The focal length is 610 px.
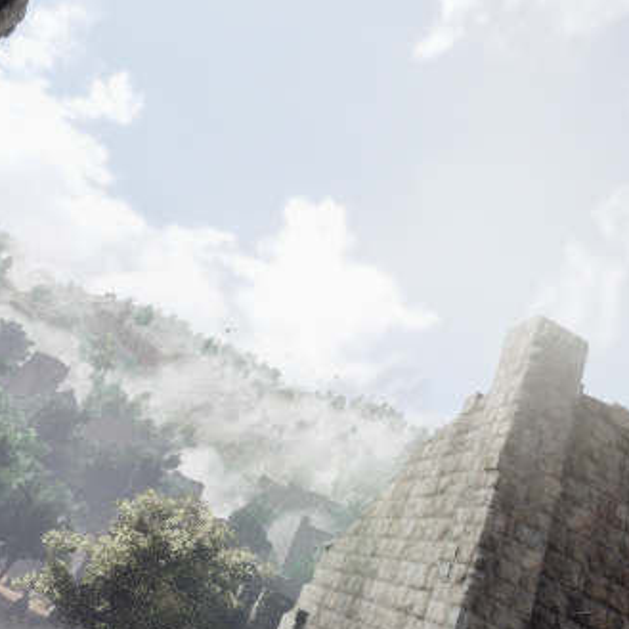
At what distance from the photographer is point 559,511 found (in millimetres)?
11492

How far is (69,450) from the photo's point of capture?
63336mm

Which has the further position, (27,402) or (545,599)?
(27,402)

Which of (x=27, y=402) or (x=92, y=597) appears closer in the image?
(x=92, y=597)

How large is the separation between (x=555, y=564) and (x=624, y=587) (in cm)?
156

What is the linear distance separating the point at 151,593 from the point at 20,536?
2377 cm

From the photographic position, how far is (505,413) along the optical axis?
38.5 feet

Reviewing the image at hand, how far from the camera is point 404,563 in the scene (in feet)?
46.0

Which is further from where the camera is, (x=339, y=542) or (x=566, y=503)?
(x=339, y=542)

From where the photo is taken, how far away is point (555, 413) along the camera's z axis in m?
11.6

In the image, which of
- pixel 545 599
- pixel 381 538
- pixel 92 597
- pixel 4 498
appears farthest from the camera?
pixel 4 498

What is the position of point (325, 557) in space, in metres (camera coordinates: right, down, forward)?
(0.65, 7.30, 19.64)

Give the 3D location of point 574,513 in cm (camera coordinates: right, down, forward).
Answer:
(515, 385, 1155)

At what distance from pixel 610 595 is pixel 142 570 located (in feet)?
56.8

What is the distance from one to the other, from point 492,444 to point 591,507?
7.79ft

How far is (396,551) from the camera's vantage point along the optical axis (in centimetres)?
1474

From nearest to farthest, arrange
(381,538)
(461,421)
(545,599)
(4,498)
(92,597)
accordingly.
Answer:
(545,599)
(461,421)
(381,538)
(92,597)
(4,498)

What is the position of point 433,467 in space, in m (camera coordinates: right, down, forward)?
(3.04, 3.66, 14.91)

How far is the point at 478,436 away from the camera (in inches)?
490

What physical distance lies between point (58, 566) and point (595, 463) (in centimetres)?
2015

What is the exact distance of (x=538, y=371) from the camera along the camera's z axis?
38.8 ft

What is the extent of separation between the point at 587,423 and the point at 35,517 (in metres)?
41.3

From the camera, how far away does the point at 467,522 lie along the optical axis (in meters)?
11.3
